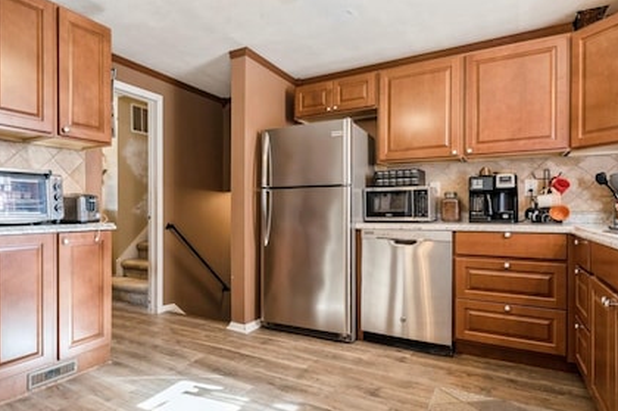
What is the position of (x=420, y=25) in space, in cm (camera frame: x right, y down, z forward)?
(77, -130, 306)

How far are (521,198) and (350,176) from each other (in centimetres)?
138

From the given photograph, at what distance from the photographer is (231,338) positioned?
3047 millimetres

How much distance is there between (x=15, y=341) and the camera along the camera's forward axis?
180 cm

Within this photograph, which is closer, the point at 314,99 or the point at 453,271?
the point at 453,271

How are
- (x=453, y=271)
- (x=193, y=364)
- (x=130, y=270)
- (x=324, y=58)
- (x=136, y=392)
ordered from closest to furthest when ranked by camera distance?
(x=136, y=392), (x=193, y=364), (x=453, y=271), (x=324, y=58), (x=130, y=270)

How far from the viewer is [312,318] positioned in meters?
3.20

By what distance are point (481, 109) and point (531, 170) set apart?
2.16 ft

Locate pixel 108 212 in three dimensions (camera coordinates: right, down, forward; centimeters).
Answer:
(-265, 10, 472)

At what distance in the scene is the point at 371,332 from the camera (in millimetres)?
3149

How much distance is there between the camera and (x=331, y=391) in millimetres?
2206

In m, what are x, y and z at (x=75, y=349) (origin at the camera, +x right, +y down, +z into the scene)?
(-1.41, 0.87, 2.11)

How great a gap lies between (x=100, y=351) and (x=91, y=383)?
28cm

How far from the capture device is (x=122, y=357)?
8.07ft

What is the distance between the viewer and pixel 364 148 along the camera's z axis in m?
3.45

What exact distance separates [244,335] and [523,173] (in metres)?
2.58

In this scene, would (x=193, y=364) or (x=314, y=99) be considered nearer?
(x=193, y=364)

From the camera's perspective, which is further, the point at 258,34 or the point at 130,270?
the point at 130,270

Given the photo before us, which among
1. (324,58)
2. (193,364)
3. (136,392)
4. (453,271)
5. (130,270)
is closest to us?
(136,392)

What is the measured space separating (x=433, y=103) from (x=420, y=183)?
0.63 m

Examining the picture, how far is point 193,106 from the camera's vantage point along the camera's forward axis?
13.9 feet

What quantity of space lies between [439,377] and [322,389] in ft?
2.49

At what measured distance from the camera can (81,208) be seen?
224 centimetres
